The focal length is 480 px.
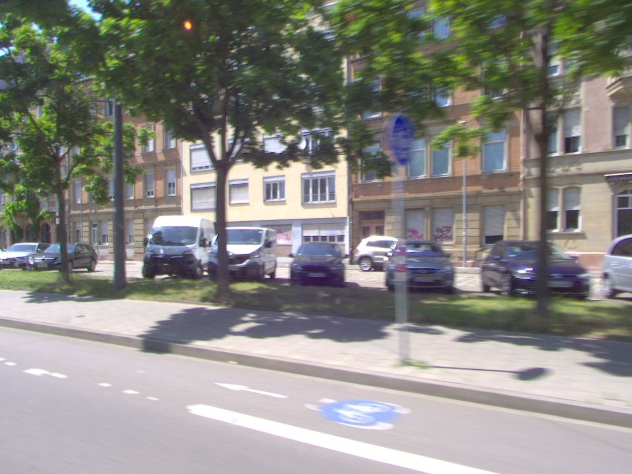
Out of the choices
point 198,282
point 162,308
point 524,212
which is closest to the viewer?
point 162,308

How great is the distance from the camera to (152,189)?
37307mm

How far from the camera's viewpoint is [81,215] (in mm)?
41102

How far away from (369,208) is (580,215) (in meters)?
10.6

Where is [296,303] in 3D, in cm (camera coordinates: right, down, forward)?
(-45, 145, 1082)

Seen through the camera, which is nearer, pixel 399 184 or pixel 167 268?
pixel 167 268

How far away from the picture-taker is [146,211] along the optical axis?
123 ft

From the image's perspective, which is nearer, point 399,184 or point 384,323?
point 384,323

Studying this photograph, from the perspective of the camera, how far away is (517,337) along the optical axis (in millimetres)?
7187

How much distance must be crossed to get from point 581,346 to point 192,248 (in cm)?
1400

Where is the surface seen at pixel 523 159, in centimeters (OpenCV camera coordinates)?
(1013, -360, 2373)

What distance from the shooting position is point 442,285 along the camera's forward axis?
12298 mm

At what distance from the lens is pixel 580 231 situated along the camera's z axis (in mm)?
22523

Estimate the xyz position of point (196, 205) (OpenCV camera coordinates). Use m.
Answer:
(-8.69, -2.18, 34.76)

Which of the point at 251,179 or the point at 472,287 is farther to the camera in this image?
the point at 251,179

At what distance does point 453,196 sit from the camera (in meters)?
25.4

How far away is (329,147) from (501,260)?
5.20 m

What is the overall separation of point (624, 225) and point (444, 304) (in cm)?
2063

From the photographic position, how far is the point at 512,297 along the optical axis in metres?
11.2

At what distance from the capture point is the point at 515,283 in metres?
11.0

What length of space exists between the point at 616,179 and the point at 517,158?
4.34m

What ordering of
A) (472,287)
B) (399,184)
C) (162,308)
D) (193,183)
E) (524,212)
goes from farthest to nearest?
(193,183) → (399,184) → (524,212) → (472,287) → (162,308)

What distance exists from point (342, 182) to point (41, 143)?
17049mm
